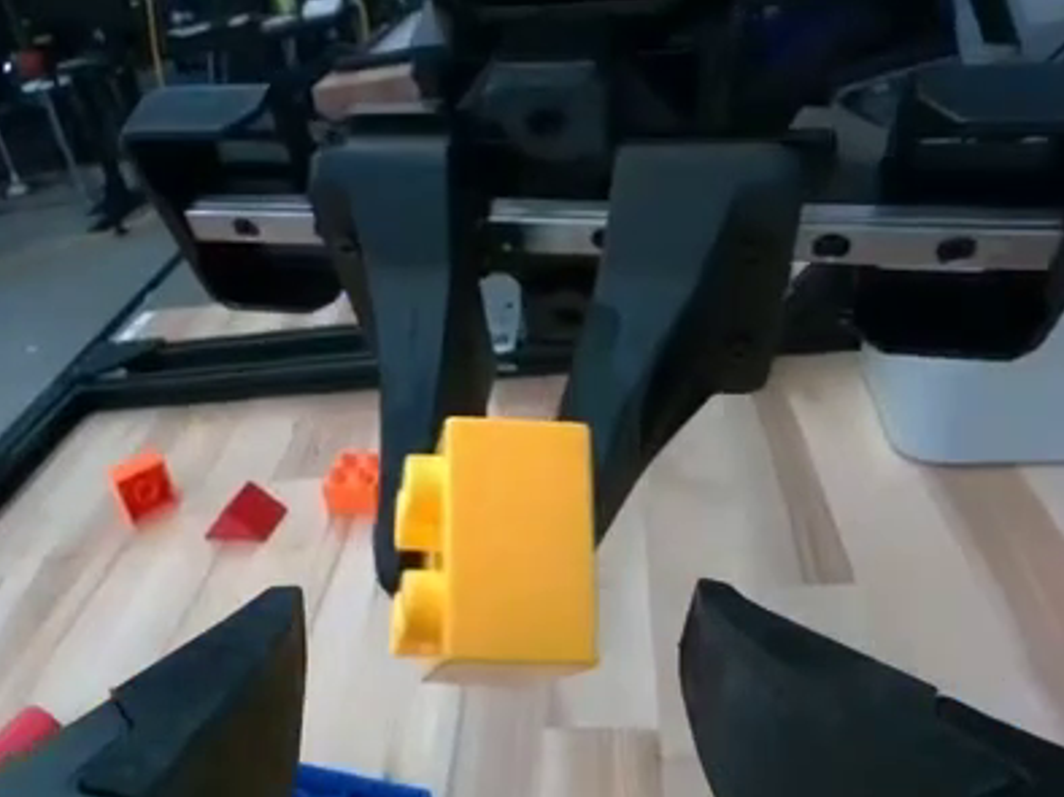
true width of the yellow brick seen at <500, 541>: 2.7 cm
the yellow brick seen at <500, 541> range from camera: 11.0 cm
